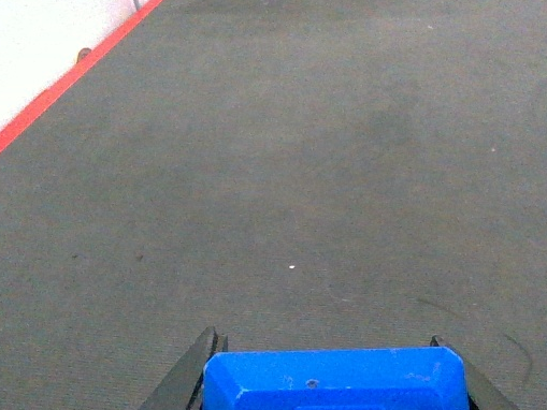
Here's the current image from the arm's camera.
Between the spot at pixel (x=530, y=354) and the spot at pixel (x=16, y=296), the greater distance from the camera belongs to the spot at pixel (x=16, y=296).
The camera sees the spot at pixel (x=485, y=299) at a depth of 33.5 centimeters.
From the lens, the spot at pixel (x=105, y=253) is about 43.0 centimeters away.
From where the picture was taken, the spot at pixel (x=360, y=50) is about 75.0 centimeters away.
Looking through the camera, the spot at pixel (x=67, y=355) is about 34.4 centimeters away.
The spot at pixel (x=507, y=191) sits 43.3 centimeters from the camera.
